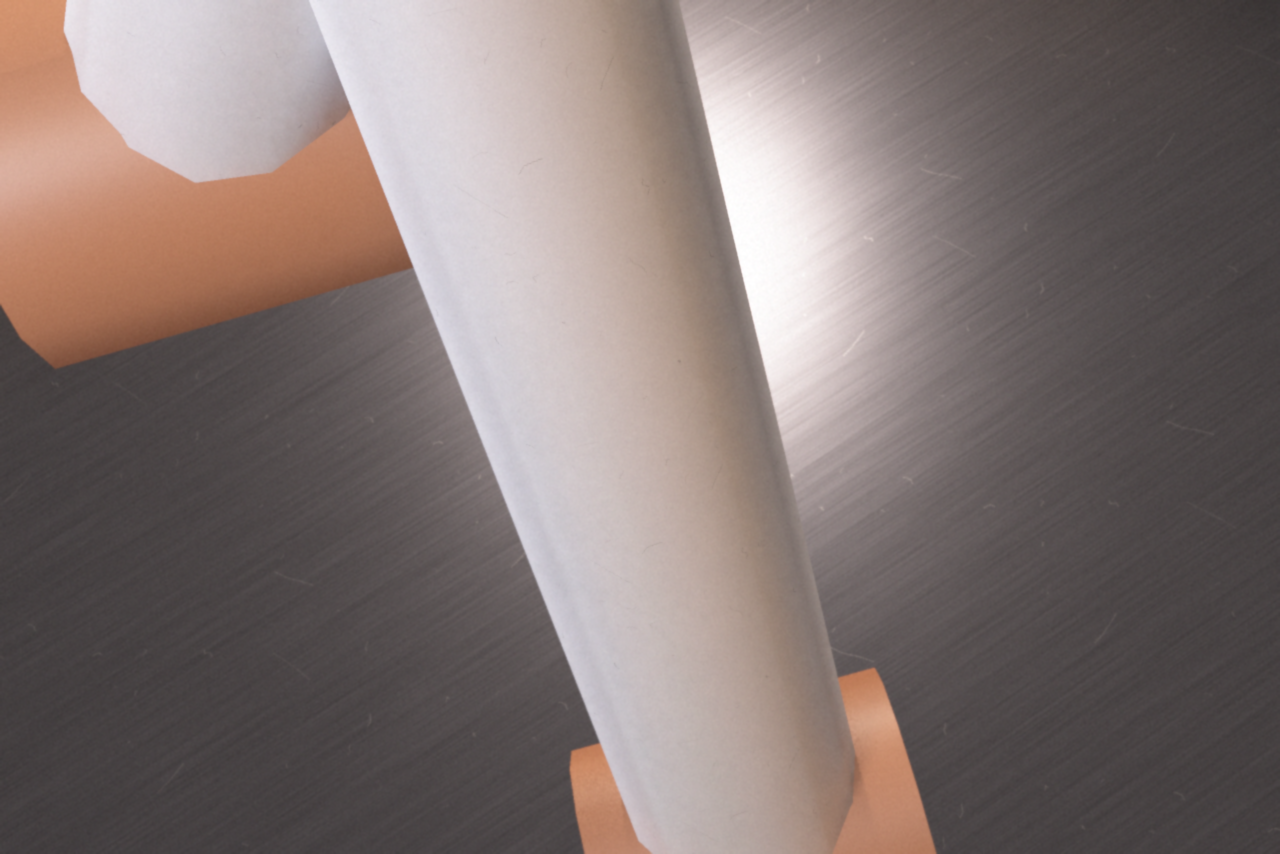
Estimate depth: the spot at (103, 20). Measure in centimeters. Reply in plain English.
Maybe 46 cm.
Estimate depth: the spot at (59, 295). Measure in centimeters. Reply in plain English.
Maybe 50 cm.
Estimate depth: the spot at (646, 23). Measure in centimeters. Reply in plain English.
Maybe 43 cm.
Estimate depth: the spot at (490, 218). Measure in centimeters. Reply in plain English.
Maybe 44 cm.
